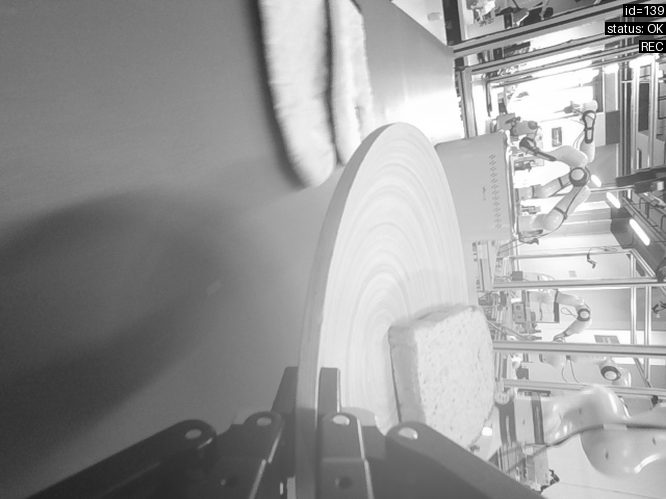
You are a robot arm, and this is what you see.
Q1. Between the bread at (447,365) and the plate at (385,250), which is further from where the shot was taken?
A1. the bread

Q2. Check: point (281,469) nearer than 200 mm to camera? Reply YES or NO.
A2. YES

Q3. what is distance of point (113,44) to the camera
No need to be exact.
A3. approx. 226 mm

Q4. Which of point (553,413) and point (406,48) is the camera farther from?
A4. point (553,413)

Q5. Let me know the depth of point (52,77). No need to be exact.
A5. approx. 195 mm

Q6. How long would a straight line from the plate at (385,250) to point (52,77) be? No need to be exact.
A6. approx. 198 mm

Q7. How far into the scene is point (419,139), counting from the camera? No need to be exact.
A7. approx. 260 mm

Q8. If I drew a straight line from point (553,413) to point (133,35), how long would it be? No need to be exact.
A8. approx. 1129 mm

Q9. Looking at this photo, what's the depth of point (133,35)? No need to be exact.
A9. approx. 238 mm

